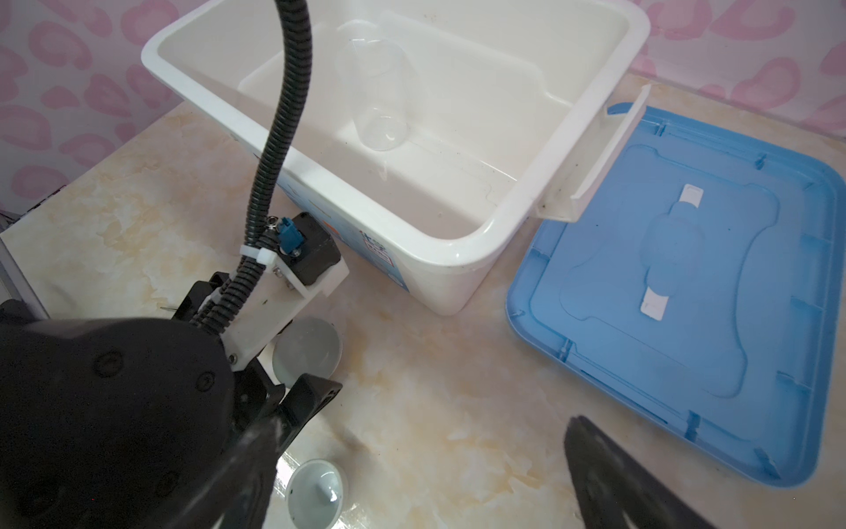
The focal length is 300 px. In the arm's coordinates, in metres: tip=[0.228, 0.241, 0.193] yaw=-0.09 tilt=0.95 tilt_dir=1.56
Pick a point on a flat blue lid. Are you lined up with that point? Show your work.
Flat blue lid: pixel (686, 274)
Where the gripper would land, going straight down: (439, 430)
Offset right in the image ≈ 0.247 m
Offset up in the image ≈ 0.127 m
Image right, in the arm's axes = (cos(yaw), sin(yaw)) = (cos(-0.09), sin(-0.09)) = (0.996, -0.090)
Image up, in the arm's axes = (-sin(yaw), cos(yaw)) = (0.090, 0.996)
Move = offset right × image right + offset up × image up = 0.247 × (0.996, -0.090) + 0.127 × (0.090, 0.996) = (0.257, 0.104) m
Goal = tip + move = (0.228, 0.241) + (0.257, 0.104) = (0.485, 0.345) m
Distance to move = √(0.257² + 0.104²) = 0.277 m
Lined up (within 0.02 m)? 0.277 ≥ 0.02, so no
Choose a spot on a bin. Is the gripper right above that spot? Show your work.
Bin: pixel (512, 219)
Where the gripper would land, going straight down: (439, 430)
Offset right in the image ≈ 0.044 m
Offset up in the image ≈ 0.083 m
Image right, in the arm's axes = (cos(yaw), sin(yaw)) = (cos(-0.09), sin(-0.09)) = (0.996, -0.090)
Image up, in the arm's axes = (-sin(yaw), cos(yaw)) = (0.090, 0.996)
Move = offset right × image right + offset up × image up = 0.044 × (0.996, -0.090) + 0.083 × (0.090, 0.996) = (0.051, 0.079) m
Goal = tip + move = (0.228, 0.241) + (0.051, 0.079) = (0.279, 0.320) m
Distance to move = √(0.051² + 0.079²) = 0.094 m
Lined up (within 0.02 m)? 0.094 ≥ 0.02, so no
